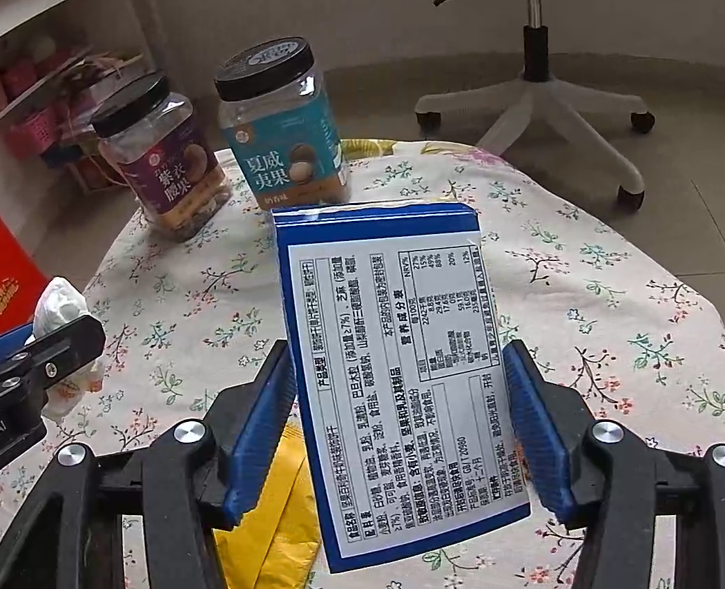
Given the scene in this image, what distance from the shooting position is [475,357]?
106 mm

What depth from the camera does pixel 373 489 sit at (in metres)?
0.10

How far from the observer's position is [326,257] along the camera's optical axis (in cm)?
10.4

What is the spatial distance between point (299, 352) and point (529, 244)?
0.30 meters

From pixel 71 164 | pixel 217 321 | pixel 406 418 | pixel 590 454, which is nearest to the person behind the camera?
pixel 590 454

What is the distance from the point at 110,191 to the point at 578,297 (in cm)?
139.4

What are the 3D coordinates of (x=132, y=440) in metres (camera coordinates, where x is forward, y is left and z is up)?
(0.293, 0.186, -0.121)

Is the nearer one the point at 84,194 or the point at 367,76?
the point at 367,76

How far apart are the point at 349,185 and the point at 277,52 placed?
0.15 meters

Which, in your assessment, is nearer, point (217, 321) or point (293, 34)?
point (217, 321)

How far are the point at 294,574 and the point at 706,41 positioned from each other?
1487mm

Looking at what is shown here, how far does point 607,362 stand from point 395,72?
1.13 m

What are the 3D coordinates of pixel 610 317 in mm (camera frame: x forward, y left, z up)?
(266, -175, -20)

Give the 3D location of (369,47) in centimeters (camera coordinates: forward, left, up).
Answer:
(108.9, -0.9, 71.3)

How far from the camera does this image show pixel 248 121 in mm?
333

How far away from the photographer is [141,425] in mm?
301

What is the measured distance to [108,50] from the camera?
1.05 metres

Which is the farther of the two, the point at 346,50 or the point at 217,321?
the point at 346,50

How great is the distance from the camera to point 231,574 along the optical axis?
0.682 feet

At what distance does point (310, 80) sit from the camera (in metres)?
0.33

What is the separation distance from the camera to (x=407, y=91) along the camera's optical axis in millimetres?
1128

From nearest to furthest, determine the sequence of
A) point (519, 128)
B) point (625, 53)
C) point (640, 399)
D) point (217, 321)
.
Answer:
1. point (640, 399)
2. point (217, 321)
3. point (519, 128)
4. point (625, 53)

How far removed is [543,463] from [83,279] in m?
1.14
